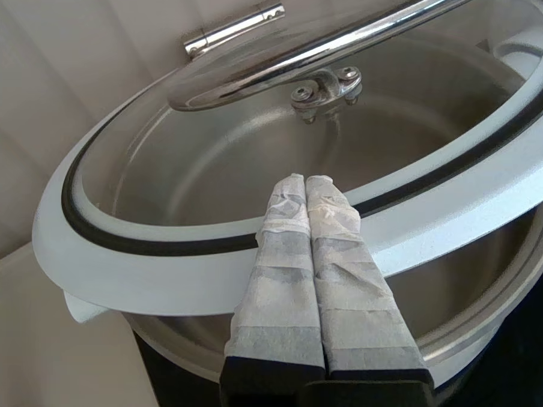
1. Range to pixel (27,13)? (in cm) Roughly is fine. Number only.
31
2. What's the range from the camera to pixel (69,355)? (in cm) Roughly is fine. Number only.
37
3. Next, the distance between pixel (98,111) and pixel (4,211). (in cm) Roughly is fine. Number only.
15
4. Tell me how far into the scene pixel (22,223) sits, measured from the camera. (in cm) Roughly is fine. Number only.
43
